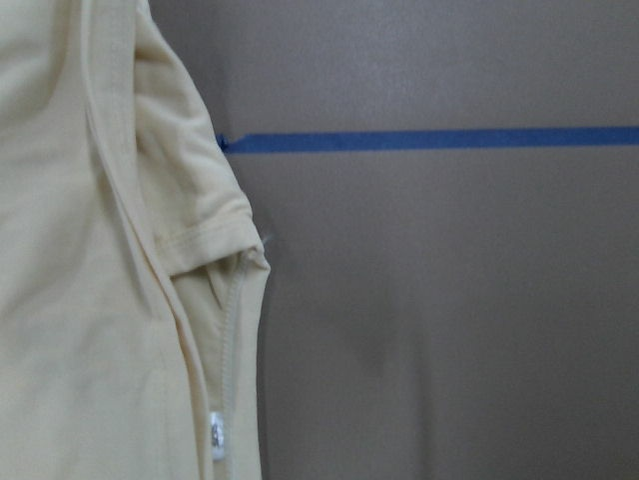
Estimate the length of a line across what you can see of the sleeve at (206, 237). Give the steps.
Actual span ≈ 4.8 cm
Opposite edges: (158, 250), (253, 226)
Span in the image = √((253 − 158)² + (250 − 226)²) = 98 px
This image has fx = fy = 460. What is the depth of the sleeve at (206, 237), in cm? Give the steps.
Depth = focal length × actual span / span in the image = 460 × 4.8 / 98 = 22.5 cm
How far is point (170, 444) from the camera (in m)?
0.204
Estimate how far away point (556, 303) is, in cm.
23.2
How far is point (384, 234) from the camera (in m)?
0.231
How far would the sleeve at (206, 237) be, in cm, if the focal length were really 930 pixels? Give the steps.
Depth = focal length × actual span / span in the image = 930 × 4.8 / 98 = 45.6 cm
